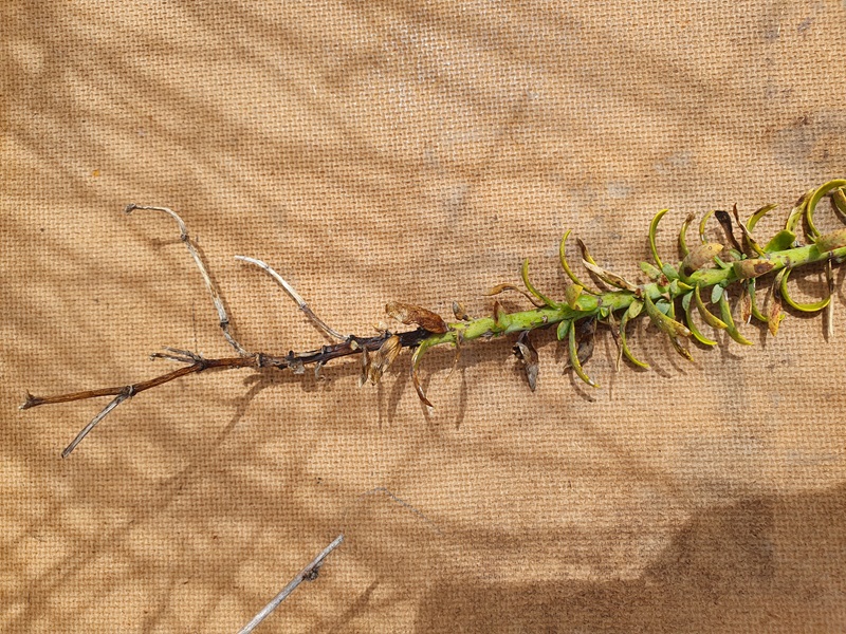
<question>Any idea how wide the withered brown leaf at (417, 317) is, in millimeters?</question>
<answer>5 mm</answer>
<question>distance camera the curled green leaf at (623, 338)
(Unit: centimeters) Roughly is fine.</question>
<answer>26 cm</answer>
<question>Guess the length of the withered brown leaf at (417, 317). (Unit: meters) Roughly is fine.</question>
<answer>0.02 m</answer>
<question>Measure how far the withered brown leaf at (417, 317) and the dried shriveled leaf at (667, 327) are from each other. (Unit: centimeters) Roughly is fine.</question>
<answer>7 cm</answer>
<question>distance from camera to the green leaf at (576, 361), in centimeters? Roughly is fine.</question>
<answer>26 cm</answer>
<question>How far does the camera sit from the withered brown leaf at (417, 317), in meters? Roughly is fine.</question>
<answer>0.26 m</answer>
